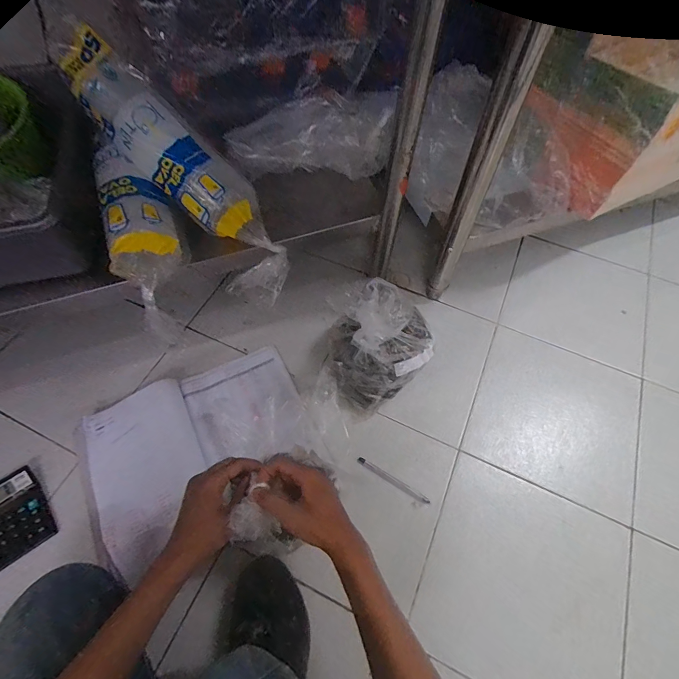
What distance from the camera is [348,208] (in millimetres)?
720

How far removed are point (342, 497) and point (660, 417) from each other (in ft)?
2.128

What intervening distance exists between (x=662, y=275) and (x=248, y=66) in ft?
3.309

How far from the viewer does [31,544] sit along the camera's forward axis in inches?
22.56

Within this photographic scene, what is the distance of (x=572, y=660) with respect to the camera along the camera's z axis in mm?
526

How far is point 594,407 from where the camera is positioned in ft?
2.344

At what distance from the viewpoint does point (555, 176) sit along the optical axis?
682 mm

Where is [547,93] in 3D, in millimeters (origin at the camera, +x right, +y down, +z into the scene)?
(369, -434, 652)

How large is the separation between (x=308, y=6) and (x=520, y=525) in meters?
0.885

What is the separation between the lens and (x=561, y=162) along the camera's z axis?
0.688 metres

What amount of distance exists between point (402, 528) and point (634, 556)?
38.3 cm

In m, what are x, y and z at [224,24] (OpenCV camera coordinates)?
(-0.173, -0.472, 0.552)

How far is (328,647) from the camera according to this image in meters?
0.541

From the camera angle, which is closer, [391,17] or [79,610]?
[79,610]

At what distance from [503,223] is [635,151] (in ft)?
0.695

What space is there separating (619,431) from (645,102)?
1.798ft

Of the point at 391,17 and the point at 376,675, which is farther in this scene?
the point at 391,17

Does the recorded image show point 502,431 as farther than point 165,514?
Yes

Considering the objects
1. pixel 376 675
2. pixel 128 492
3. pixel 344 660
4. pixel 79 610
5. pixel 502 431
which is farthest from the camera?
pixel 502 431

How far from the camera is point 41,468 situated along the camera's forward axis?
61.7cm

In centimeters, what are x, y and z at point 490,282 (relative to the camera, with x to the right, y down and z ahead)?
(35.5, -13.3, 86.5)

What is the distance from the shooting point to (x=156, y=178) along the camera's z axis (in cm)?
54.8

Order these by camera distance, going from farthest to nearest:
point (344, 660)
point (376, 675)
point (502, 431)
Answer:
1. point (502, 431)
2. point (344, 660)
3. point (376, 675)
